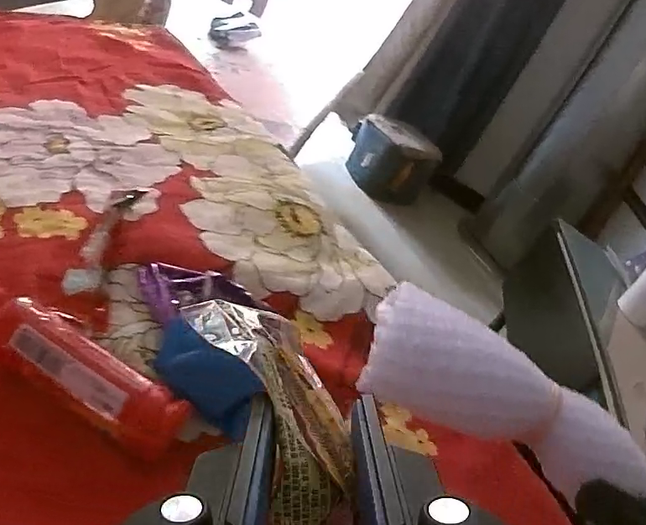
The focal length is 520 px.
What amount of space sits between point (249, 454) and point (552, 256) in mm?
1351

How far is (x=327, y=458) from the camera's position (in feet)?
0.367

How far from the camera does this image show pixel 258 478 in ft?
0.281

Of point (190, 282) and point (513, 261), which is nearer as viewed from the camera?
point (190, 282)

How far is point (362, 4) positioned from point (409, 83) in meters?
0.819

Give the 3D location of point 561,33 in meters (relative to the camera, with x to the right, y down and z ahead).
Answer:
(0.968, -0.936, 1.790)

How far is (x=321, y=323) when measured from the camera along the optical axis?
0.326 meters

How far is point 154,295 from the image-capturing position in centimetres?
26.2

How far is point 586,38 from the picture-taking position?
1.758 m

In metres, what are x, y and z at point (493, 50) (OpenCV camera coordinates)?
(0.679, -0.847, 1.855)

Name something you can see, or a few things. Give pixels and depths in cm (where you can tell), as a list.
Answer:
- purple wrapper [184, 290]: 27.0 cm
- foam net [451, 370]
- crinkled foil snack wrapper [309, 472]: 10.9 cm
- red packet [84, 375]: 19.1 cm
- blue scrap [204, 370]: 22.2 cm

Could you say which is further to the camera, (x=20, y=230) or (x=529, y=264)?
(x=529, y=264)

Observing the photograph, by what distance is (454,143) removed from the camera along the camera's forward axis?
6.924 feet

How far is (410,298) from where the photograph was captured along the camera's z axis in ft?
0.646

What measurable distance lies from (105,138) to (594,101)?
1.773 meters

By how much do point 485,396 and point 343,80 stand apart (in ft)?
4.750

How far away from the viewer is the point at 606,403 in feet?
2.538

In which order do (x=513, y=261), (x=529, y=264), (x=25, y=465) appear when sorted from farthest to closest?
(x=513, y=261) → (x=529, y=264) → (x=25, y=465)
